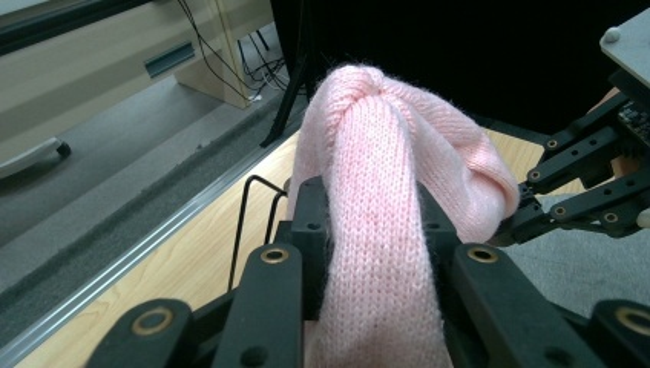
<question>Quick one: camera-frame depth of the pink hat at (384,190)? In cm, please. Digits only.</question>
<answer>8.3</answer>
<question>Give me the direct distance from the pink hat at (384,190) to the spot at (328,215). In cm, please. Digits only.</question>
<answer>1.6</answer>
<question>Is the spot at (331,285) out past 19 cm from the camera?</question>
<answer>no</answer>
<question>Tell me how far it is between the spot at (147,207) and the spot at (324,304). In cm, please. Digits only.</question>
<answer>134.1</answer>
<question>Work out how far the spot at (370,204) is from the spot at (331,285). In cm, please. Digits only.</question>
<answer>2.1</answer>
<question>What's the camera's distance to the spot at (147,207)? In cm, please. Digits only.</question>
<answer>124.1</answer>
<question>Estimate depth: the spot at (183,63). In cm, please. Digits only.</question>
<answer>132.8</answer>
